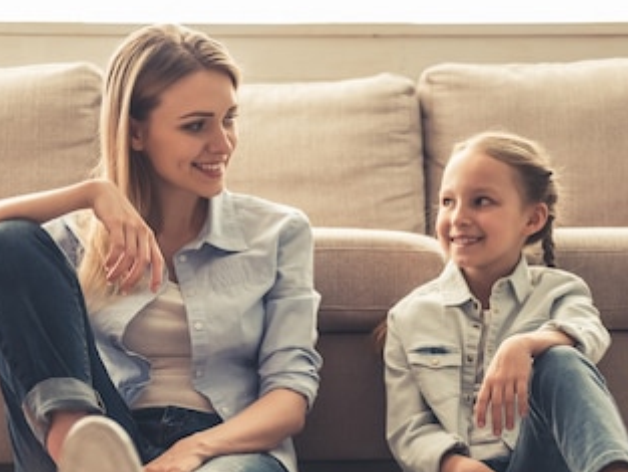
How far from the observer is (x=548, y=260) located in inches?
87.7

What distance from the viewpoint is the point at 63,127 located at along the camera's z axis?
2.90m

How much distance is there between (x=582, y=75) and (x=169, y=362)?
54.6 inches

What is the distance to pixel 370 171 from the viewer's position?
2.94 meters

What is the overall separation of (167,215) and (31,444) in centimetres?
44

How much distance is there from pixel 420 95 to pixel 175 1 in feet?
2.33

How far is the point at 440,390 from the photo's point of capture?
2.04 m

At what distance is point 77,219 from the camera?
6.42ft

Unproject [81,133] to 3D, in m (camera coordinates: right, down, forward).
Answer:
(-0.47, -0.21, 2.91)

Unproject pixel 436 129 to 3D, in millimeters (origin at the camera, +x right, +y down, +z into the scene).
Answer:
(256, -222, 3012)

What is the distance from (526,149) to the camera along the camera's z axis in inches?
86.4

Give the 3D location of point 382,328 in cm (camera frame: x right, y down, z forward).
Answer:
(11, 15, 229)

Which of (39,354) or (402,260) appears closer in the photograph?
(39,354)

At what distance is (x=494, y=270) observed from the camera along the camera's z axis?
2.14 metres

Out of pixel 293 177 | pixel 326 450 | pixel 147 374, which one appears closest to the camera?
pixel 147 374

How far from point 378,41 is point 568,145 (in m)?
0.59

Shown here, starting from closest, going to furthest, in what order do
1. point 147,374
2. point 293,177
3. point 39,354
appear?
point 39,354 → point 147,374 → point 293,177

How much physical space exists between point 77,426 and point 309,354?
0.71 metres

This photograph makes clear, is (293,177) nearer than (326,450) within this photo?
No

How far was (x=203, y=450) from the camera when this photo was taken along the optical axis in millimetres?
1790

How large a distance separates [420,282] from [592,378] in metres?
0.60

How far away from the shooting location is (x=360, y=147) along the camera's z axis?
9.64 ft

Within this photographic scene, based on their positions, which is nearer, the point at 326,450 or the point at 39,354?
the point at 39,354
